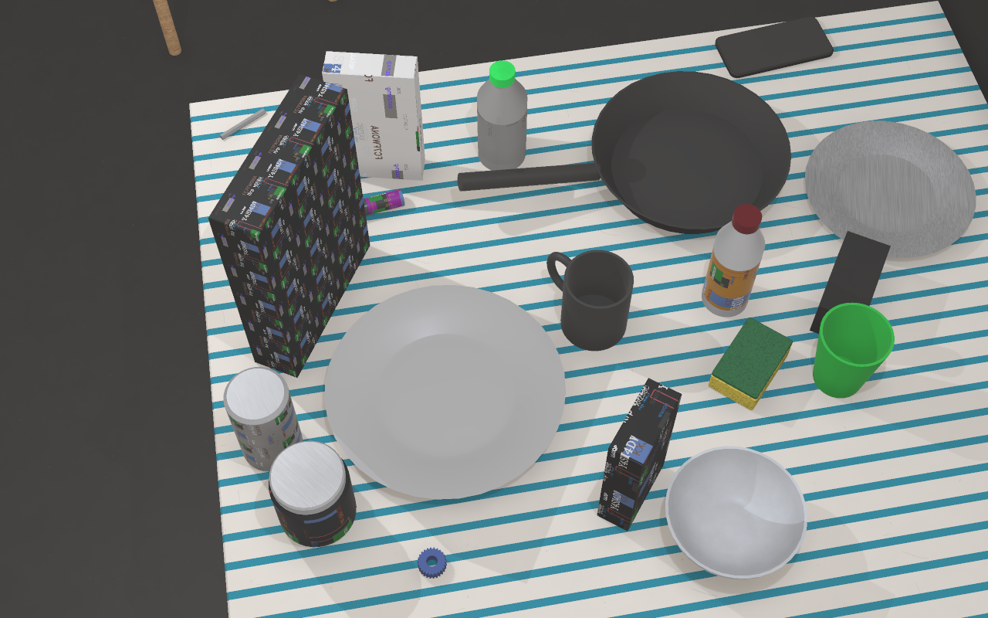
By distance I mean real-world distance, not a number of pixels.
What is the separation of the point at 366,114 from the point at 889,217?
63.6 centimetres

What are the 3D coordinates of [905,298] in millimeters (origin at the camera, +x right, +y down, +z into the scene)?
(477, -12, 1533)

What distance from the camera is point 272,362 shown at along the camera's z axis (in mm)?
1472

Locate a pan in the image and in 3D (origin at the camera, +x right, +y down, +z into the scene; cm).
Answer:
(675, 153), at (22.4, -19.3, 163.8)

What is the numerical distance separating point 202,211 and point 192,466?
95.3 cm

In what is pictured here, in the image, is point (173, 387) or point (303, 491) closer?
point (303, 491)

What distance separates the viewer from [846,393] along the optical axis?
1453 mm

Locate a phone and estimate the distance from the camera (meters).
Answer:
(773, 47), 1.721 meters

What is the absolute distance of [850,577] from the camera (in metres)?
1.360

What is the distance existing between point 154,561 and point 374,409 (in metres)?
1.058

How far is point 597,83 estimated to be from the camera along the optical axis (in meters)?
1.702

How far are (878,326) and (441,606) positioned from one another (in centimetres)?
55.2

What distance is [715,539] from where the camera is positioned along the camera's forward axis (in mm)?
1377

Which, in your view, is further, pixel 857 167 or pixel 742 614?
pixel 857 167

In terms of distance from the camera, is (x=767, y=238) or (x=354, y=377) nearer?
(x=354, y=377)

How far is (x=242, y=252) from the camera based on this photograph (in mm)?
1278

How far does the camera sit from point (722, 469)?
54.95 inches

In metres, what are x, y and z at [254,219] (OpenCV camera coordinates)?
(-0.226, -0.084, 1.246)

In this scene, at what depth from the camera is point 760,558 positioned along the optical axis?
4.459 ft
